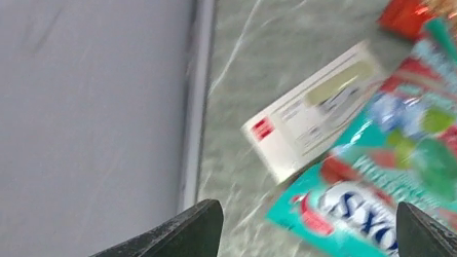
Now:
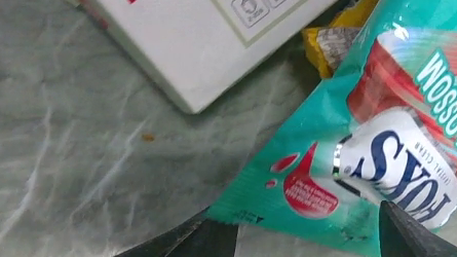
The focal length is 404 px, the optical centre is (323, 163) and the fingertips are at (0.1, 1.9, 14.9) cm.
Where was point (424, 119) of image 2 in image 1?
[374, 190]
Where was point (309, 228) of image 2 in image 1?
[320, 240]
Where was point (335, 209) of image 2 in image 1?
[331, 232]
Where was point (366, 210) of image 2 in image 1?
[350, 238]
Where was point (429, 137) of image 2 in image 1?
[381, 200]
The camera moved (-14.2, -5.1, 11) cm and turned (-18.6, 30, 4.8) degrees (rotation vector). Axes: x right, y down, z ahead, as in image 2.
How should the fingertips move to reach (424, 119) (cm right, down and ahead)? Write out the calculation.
Match in image 1: (374, 190)
Lens distortion: small
Corrected for the turn = (374, 190) rotated by (18.6, -30, -4.8) degrees = (145, 55)
Disparity in x = 145 - 424 = -279 px
Pixels from centre = 145 - 323 = -178 px
Depth = (focal length × move right - pixels from centre × move ahead) / disparity = (404 × (-14.2) - (-178) × 11) / (-279) = (-5736.8 - (-1958)) / (-279) = -3778.8 / (-279) = 13.5 cm
Right of the camera = (x - centre x) × depth / focal length = (424 - 323) × 13.5 / 404 = 3.4 cm
Down from the camera = (y - centre y) × depth / focal length = (119 - 163) × 13.5 / 404 = -1.5 cm
From the fingertips = (right, down, depth) - fingertips = (3.4, -1.5, 13.5) - (0.1, 1.9, 14.9) = (3.3, -3.4, -1.4) cm
Would closing now pinch that exact spot? no
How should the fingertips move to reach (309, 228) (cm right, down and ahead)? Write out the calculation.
Match in image 1: (320, 240)
Lens distortion: small
Corrected for the turn = (320, 240) rotated by (18.6, -30, -4.8) degrees = (87, 116)
Disparity in x = 87 - 309 = -222 px
Pixels from centre = 87 - 323 = -236 px
Depth = (focal length × move right - pixels from centre × move ahead) / disparity = (404 × (-14.2) - (-236) × 11) / (-222) = (-5736.8 - (-2596)) / (-222) = -3140.8 / (-222) = 14.1 cm
Right of the camera = (x - centre x) × depth / focal length = (309 - 323) × 14.1 / 404 = -0.5 cm
Down from the camera = (y - centre y) × depth / focal length = (228 - 163) × 14.1 / 404 = 2.3 cm
From the fingertips = (right, down, depth) - fingertips = (-0.5, 2.3, 14.1) - (0.1, 1.9, 14.9) = (-0.6, 0.4, -0.8) cm
Would closing now pinch that exact spot? yes
